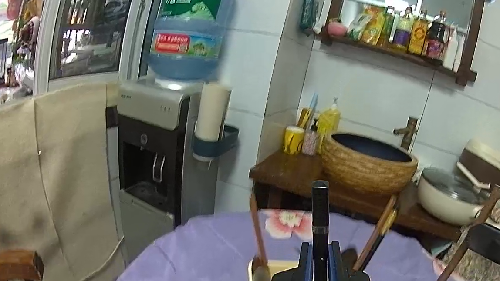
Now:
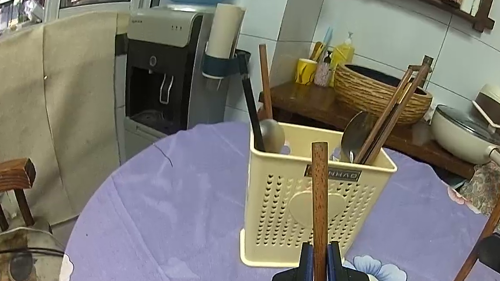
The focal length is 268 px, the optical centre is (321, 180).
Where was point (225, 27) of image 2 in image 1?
[213, 108]
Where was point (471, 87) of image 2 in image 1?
[455, 144]
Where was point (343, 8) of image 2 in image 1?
[328, 72]
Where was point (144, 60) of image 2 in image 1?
[135, 137]
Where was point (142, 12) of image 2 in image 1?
[130, 86]
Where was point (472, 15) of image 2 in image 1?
[455, 70]
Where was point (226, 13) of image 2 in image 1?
[212, 94]
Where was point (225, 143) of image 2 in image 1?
[221, 241]
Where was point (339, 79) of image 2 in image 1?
[326, 153]
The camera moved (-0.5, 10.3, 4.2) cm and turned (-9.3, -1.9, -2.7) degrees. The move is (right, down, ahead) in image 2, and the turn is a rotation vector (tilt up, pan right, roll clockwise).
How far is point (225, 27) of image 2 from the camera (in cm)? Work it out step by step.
Match in image 1: (213, 108)
Lens distortion: too large to triangulate
Estimated depth ≈ 64.3 cm
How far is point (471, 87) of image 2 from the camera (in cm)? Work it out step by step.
Match in image 1: (455, 144)
Lens distortion: too large to triangulate
Estimated depth ≈ 107.3 cm
